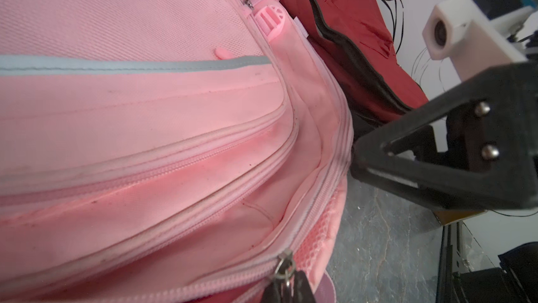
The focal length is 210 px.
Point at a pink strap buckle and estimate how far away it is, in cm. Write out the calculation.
Pixel: (270, 18)
Edges: (263, 7), (280, 32)
Size in the image = sqrt((280 - 263)**2 + (32 - 7)**2) = 30 px
True size ~ 3.2 cm
Distance from the camera = focal length * true size / size in the image = 210 * 3.2 / 30 = 22.4 cm
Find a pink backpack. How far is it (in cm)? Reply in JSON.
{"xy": [169, 132], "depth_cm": 10.1}
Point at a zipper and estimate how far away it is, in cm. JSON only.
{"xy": [381, 90], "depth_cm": 24.7}
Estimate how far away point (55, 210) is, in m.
0.076
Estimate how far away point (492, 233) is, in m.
0.511
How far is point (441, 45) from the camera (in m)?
0.154
